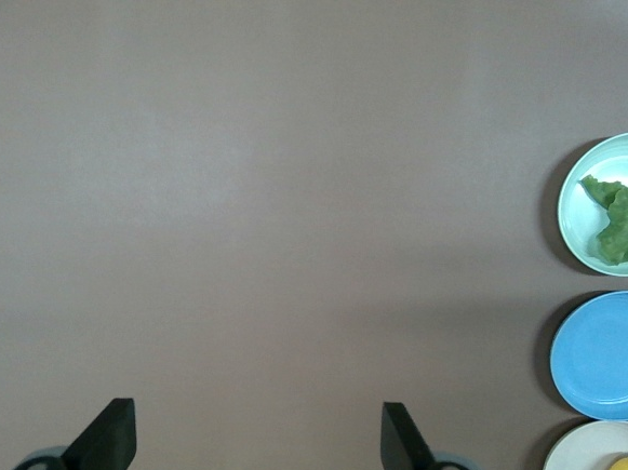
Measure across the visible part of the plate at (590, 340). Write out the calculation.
Physical size ≈ 17.5 cm
Edges: (589, 300), (589, 416)
Apparent size = 416 - 300 = 116 px
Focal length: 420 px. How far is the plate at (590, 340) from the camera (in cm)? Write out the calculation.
Depth = focal length × physical size / apparent size = 420 × 17.5 / 116 = 63.4 cm
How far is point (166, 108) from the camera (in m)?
0.60
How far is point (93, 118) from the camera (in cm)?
61.0
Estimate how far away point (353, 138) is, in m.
0.60
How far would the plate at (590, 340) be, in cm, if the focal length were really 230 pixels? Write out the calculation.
Depth = focal length × physical size / apparent size = 230 × 17.5 / 116 = 34.7 cm
